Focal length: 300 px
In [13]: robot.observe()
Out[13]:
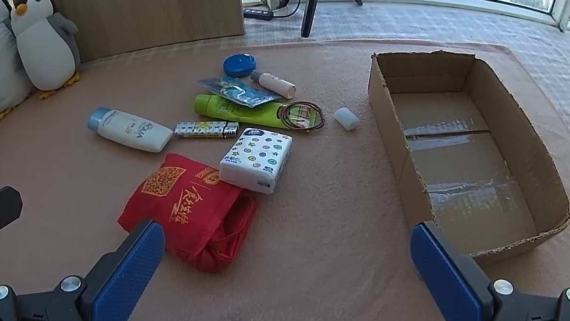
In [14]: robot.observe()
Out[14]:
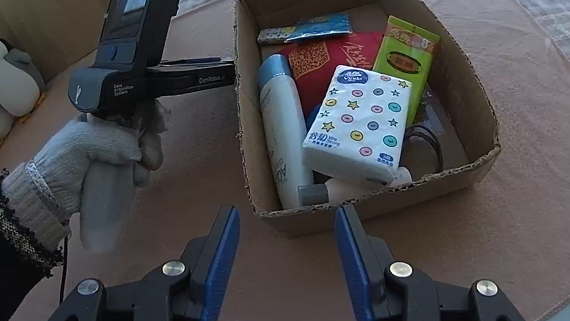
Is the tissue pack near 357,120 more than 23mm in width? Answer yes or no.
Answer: Yes
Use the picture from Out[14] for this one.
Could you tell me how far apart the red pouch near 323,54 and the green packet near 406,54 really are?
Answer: 70mm
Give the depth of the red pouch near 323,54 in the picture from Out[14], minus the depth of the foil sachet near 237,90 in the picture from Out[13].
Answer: -143mm
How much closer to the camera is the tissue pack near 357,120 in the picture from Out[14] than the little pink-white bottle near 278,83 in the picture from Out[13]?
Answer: 227mm
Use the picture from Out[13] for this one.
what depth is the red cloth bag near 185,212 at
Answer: 241mm
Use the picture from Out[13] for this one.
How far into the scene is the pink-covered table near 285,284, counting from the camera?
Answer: 239mm
